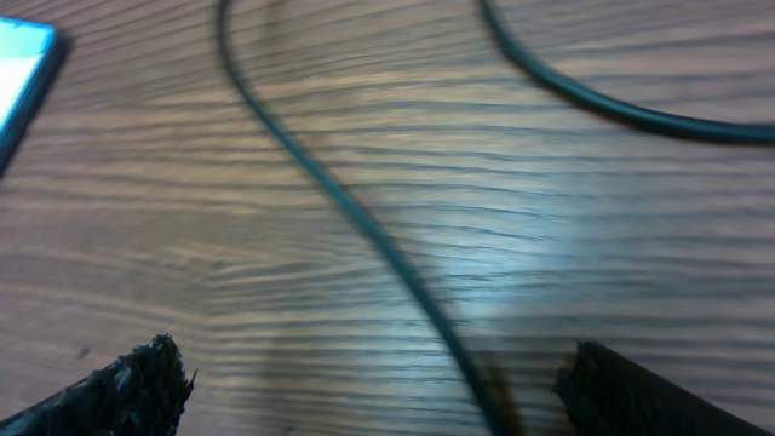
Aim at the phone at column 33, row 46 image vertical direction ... up
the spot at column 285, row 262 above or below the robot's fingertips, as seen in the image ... above
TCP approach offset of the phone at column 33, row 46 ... 15 cm
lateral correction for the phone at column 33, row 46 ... left: 18 cm
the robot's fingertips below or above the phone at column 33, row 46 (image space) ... below
